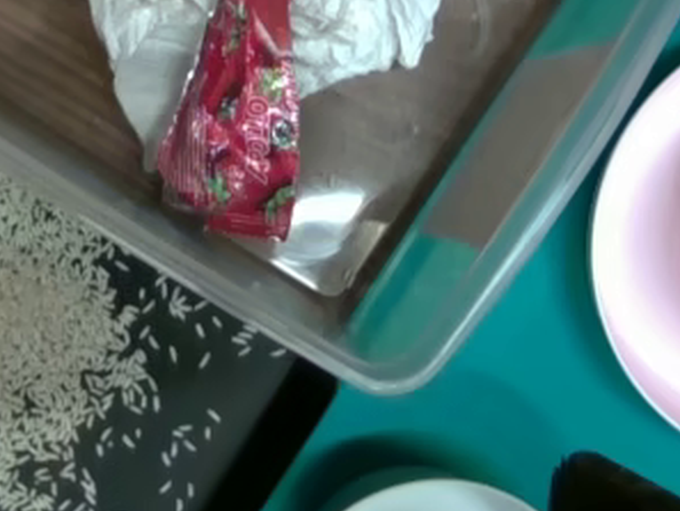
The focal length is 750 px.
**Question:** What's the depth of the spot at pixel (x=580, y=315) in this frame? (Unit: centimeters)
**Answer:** 35.0 cm

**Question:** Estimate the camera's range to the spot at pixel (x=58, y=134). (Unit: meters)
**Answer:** 0.300 m

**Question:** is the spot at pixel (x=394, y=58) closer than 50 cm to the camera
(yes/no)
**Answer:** yes

